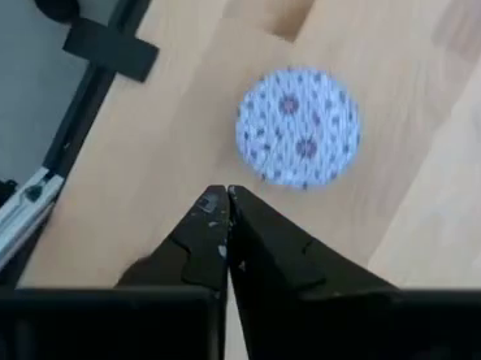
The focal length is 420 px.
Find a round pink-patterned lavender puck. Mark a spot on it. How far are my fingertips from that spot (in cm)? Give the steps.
Where the fingertips would meet: at (223, 201), depth: about 10.9 cm
Round pink-patterned lavender puck: at (298, 125), depth: about 20.9 cm
Forward = object depth - fingertip depth = 20.9 - 10.9 = 10.0 cm
Right of the fingertips: about 4.7 cm
Down from the fingertips: about -2.1 cm
Total distance = sqrt(forward^2 + right^2 + down^2) = sqrt(10.0^2 + 4.7^2 + (-2.1)^2) = 11.2 cm
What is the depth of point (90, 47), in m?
0.269
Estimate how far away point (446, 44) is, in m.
0.233
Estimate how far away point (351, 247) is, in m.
0.241
